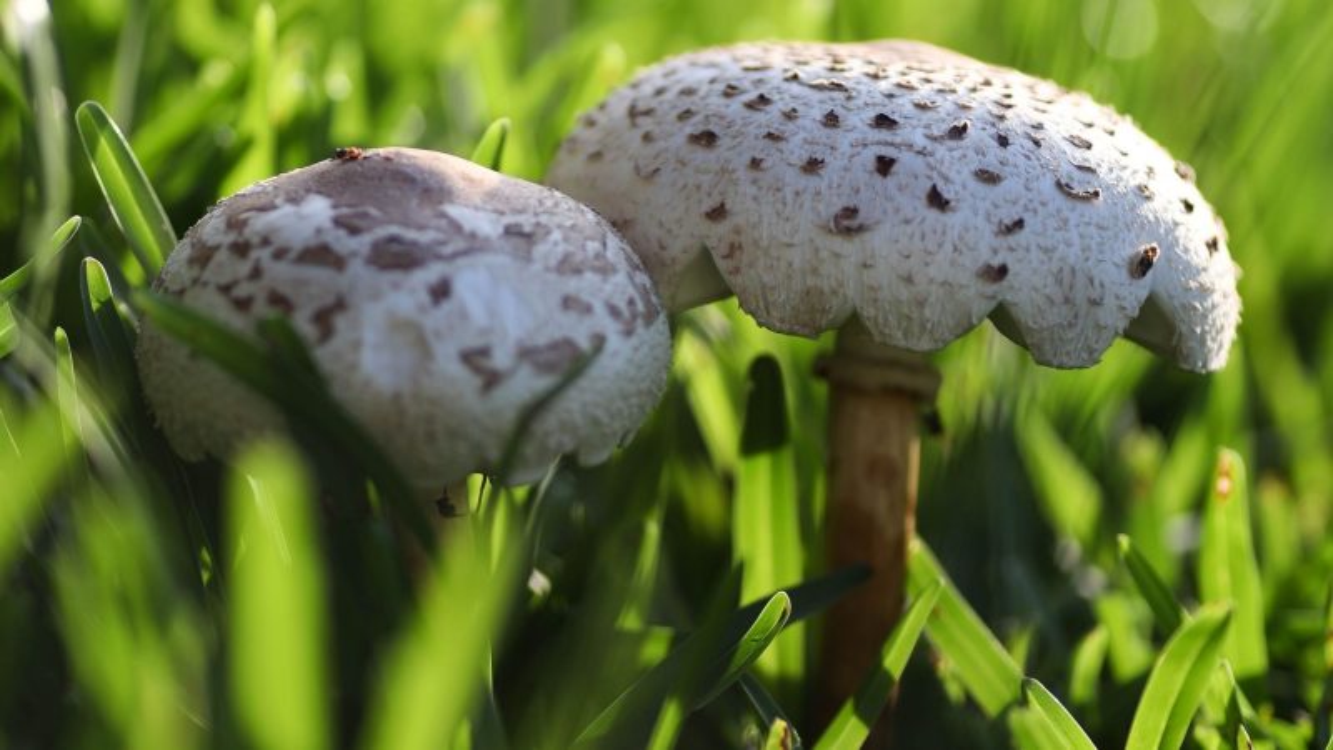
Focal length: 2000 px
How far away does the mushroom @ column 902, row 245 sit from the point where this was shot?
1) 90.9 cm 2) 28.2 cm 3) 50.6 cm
2
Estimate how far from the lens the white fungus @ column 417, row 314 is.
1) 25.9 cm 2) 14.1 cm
1
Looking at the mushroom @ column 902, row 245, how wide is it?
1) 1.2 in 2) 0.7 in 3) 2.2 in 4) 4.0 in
4
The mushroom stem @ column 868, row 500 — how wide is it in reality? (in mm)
15 mm
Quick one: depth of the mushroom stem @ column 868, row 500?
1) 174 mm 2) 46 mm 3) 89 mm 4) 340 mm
4
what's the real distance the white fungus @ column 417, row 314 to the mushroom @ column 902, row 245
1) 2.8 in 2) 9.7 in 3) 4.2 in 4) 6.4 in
1
